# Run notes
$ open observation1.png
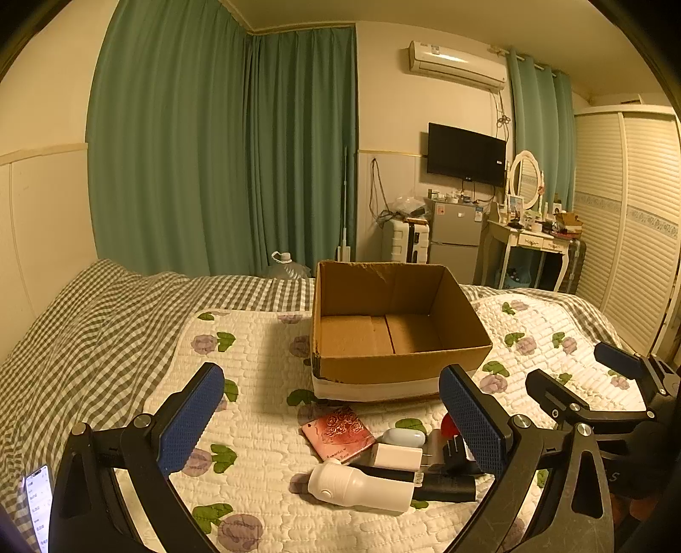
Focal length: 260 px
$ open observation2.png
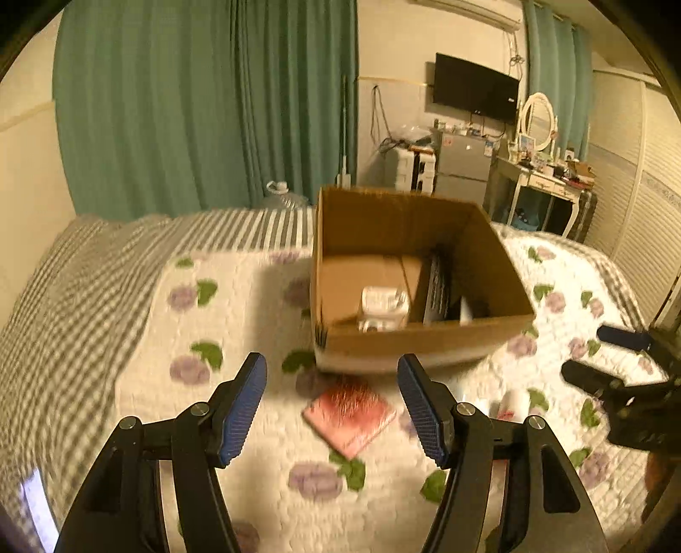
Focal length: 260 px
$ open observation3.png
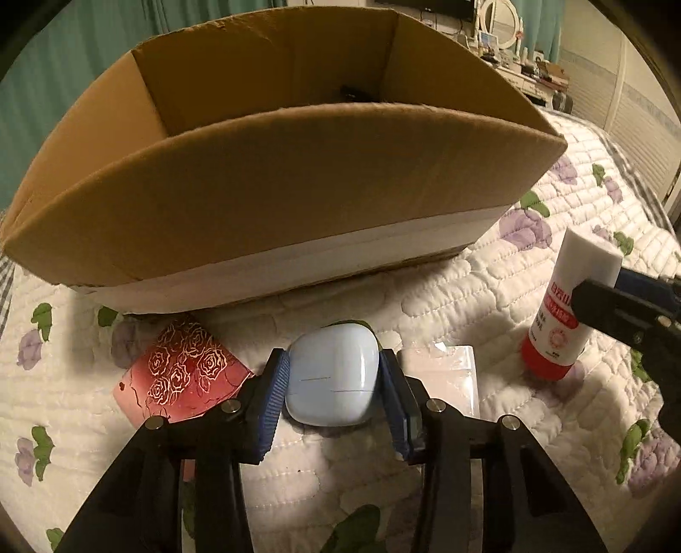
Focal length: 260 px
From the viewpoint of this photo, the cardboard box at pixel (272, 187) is 59mm away.
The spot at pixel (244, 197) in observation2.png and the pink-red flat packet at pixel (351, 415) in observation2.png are 2116mm apart.
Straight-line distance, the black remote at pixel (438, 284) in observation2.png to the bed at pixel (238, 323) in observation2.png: 257mm.
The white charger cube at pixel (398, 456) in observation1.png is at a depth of 227mm.
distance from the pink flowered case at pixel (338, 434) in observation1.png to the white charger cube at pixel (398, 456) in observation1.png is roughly 80mm
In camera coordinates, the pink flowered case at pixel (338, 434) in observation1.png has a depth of 279mm.
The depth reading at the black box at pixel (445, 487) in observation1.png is 192mm.
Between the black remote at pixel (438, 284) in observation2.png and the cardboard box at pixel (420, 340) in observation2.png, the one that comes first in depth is the cardboard box.
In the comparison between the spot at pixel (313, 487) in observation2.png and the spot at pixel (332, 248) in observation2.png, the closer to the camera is the spot at pixel (313, 487) in observation2.png.
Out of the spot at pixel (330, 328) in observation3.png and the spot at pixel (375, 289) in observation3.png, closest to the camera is the spot at pixel (330, 328) in observation3.png.
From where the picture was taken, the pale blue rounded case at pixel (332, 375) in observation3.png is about 105mm away.
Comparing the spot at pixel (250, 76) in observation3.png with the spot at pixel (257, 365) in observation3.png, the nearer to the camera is the spot at pixel (257, 365) in observation3.png.
